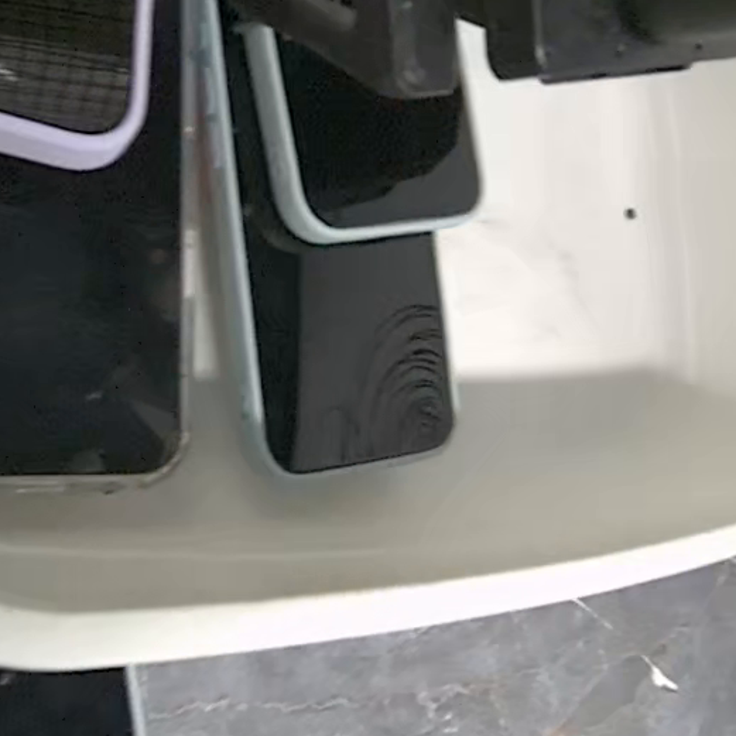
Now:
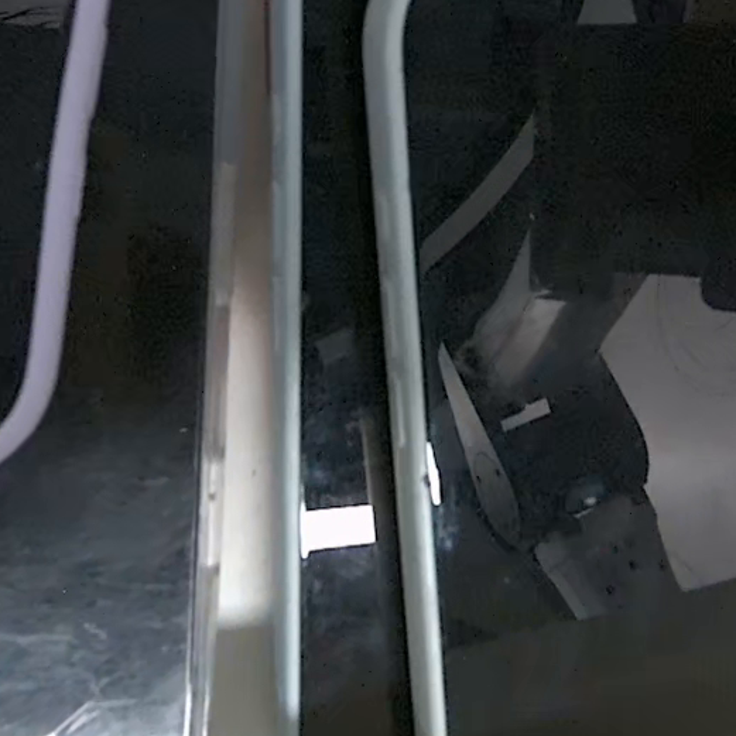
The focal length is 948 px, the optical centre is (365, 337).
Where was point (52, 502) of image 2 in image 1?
[100, 230]
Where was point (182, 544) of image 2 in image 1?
[174, 270]
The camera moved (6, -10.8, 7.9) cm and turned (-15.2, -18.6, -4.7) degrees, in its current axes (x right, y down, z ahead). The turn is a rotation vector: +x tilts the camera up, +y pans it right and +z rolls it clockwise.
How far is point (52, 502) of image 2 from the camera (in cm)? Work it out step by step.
Same point in image 1: (100, 230)
Lens distortion: small, but non-square pixels can throw off triangulation
Estimated depth ~ 13.8 cm
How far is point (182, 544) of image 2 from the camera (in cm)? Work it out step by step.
Same point in image 1: (174, 270)
Lens distortion: small, but non-square pixels can throw off triangulation
Estimated depth ~ 14.6 cm
